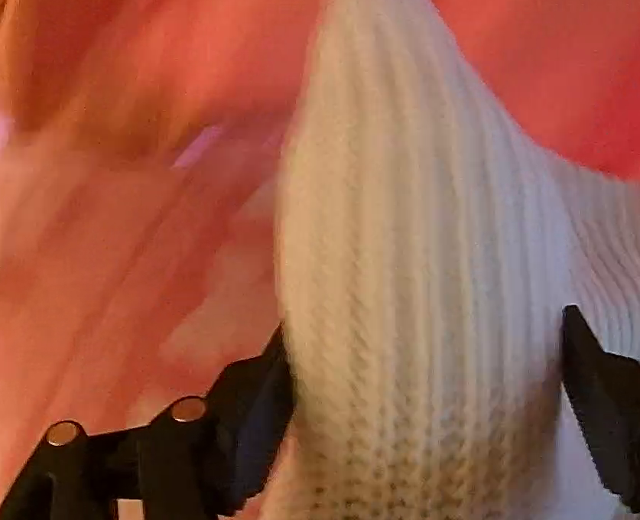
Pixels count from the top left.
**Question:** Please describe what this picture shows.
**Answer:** The picture shows a close view of a whitish ribbed knit item between the black jaws of a gripper, against a blurred reddish-orange background.

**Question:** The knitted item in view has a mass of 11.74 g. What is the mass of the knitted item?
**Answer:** The knitted item has a mass of 11.74 g.

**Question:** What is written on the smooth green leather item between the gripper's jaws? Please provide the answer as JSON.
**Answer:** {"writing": null, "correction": "The item between the jaws is not smooth green leather; it is a whitish ribbed knit fabric, and no writing is visible on it."}

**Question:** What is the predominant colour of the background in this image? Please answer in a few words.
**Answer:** Reddish-orange and pink.

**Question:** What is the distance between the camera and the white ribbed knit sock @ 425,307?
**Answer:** Its depth is about 0.099 meters.

